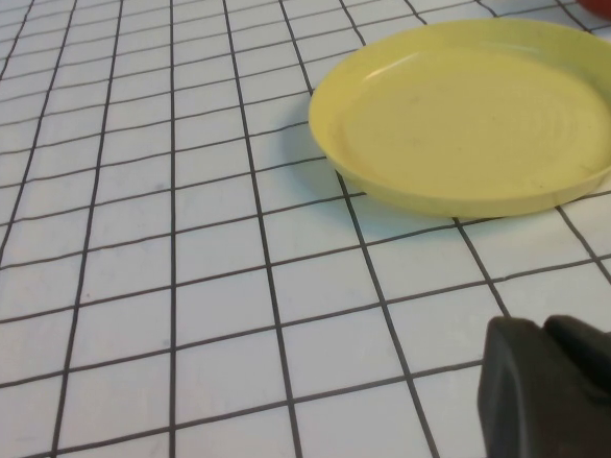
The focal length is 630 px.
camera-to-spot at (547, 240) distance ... 29.5 cm
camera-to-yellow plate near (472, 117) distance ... 37.1 cm
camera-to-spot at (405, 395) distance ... 24.6 cm
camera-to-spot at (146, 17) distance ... 56.6 cm
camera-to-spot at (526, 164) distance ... 33.4 cm
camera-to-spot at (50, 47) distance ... 54.9 cm
